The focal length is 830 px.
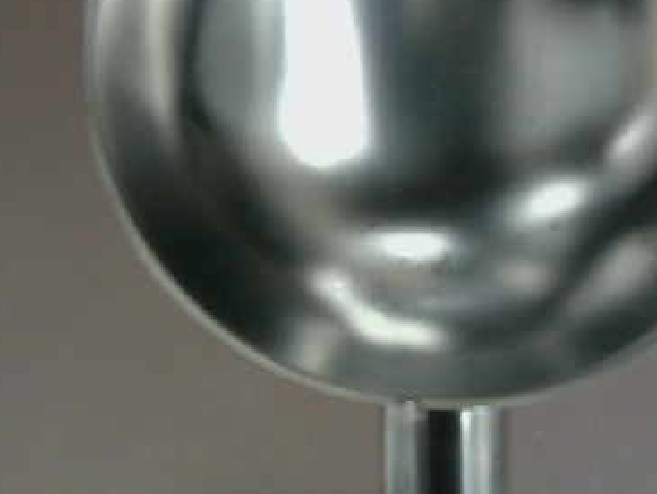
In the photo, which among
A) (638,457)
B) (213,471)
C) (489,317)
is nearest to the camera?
(489,317)

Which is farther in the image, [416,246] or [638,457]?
[638,457]

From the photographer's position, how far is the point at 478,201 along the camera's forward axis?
0.117 meters

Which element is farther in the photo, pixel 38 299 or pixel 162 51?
pixel 38 299

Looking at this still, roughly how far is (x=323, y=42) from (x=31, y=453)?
0.762ft

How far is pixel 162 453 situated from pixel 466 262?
20.6cm

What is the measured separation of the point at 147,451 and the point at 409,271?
0.205 metres

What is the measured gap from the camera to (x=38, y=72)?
28.5cm

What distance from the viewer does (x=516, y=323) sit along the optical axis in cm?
11.7

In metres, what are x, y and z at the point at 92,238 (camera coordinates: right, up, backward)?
(-0.081, 0.003, -0.289)

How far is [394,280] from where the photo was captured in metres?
0.117

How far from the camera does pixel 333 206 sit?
0.118 metres

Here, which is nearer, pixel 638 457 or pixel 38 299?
pixel 638 457

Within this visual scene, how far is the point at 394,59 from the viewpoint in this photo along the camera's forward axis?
0.120m

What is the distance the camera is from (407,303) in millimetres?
117

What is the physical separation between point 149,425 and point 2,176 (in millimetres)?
100

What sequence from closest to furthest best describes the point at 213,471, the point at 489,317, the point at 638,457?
the point at 489,317, the point at 638,457, the point at 213,471

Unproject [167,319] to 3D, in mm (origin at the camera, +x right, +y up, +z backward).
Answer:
(-56, -25, -289)

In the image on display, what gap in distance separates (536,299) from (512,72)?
33 mm

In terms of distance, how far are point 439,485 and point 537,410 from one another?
7.50 inches

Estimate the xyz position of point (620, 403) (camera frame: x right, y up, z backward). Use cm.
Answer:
(9.6, -5.2, -27.1)

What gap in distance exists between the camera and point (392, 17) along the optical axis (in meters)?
0.121

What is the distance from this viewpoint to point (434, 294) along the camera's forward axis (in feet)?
0.384
